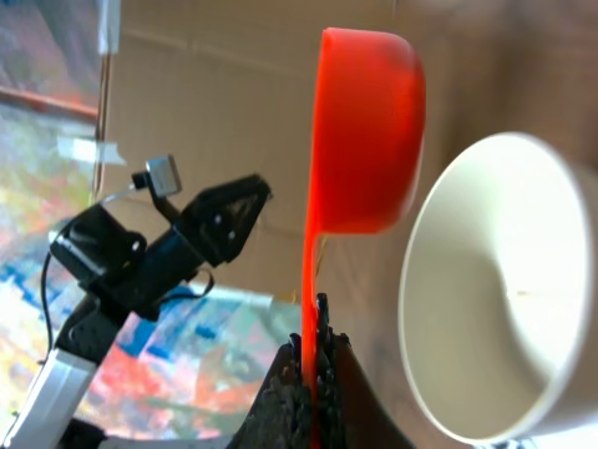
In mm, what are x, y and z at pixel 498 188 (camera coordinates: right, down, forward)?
(131, -23, 262)

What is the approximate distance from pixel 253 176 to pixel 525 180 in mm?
284

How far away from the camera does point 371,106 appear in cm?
9.7

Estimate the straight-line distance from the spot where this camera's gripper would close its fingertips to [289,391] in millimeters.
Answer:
28

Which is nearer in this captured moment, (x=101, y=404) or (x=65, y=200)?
(x=65, y=200)

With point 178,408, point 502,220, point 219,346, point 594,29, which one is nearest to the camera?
point 502,220

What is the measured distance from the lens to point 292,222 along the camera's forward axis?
1057 millimetres

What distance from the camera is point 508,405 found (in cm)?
23.4

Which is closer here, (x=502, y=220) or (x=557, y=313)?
(x=557, y=313)

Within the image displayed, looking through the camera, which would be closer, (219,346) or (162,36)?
(162,36)

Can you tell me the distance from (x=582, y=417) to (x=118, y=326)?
0.424 metres

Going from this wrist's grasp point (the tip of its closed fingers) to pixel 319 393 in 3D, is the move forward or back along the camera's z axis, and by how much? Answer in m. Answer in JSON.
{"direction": "back", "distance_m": 0.025}

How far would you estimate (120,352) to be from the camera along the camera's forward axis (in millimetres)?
1189

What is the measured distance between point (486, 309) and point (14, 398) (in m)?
1.439

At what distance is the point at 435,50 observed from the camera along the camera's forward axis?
23.77 inches

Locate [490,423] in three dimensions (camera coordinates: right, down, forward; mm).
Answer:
(103, 107, 215)

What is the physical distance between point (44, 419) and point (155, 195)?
0.303 meters

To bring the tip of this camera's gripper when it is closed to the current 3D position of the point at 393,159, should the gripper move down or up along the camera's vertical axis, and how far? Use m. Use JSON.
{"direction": "up", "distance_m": 0.050}

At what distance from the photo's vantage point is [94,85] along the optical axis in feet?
3.040

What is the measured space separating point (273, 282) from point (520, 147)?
0.953 meters

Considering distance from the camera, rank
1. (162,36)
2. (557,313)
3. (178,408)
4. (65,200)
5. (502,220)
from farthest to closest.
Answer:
(178,408) → (65,200) → (162,36) → (502,220) → (557,313)

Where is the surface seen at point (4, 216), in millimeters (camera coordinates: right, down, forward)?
(-752, -21, 1031)

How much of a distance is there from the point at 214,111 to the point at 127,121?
0.684ft

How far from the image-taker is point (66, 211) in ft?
3.394

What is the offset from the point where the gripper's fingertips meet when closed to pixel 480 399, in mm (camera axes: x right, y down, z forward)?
(109, 72, 148)

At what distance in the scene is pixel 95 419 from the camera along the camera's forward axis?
4.191ft

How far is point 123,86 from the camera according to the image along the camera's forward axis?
924mm
